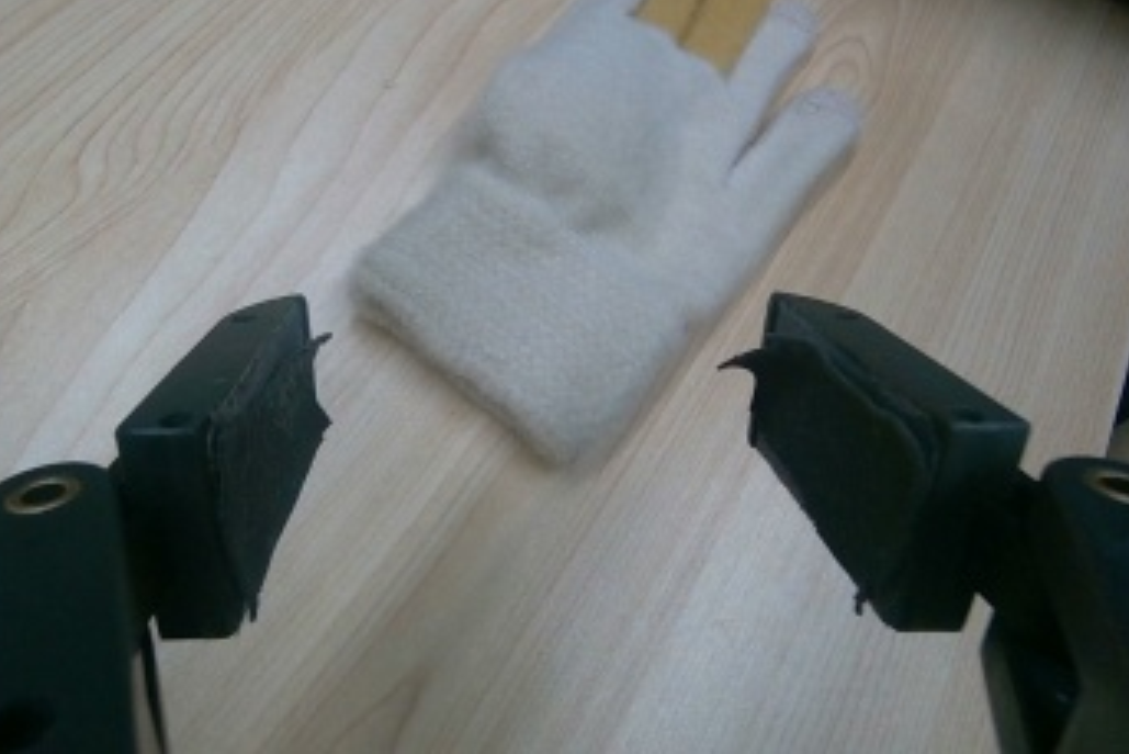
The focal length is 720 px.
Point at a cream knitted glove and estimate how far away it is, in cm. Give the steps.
Location: (603, 215)
Endpoints: (491, 86), (741, 285)
Size in the image = √((741 - 491)² + (285 - 86)²) = 320 px
Real size ≈ 9.1 cm
Depth = focal length · real size / size in the image = 720 · 9.1 / 320 = 20.5 cm
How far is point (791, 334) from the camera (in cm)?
9.6
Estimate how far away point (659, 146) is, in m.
0.215
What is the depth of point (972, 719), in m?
0.165
